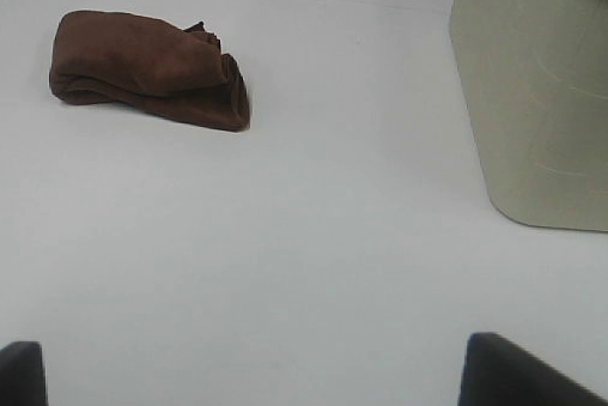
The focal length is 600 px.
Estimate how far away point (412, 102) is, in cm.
53.4
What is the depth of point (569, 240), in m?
0.440
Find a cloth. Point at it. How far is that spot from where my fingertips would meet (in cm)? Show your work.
Where the fingertips would meet: pixel (251, 380), depth: about 12.0 cm
Cloth: pixel (143, 62), depth: about 51.7 cm
Ahead = object depth - fingertip depth = 51.7 - 12.0 = 39.7 cm
Right of the fingertips: about -9.3 cm
Down from the fingertips: about -17.1 cm
Straight-line distance = sqrt(ahead^2 + right^2 + down^2) = sqrt(39.7^2 + (-9.3)^2 + (-17.1)^2) = 44.2 cm
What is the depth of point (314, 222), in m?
0.446
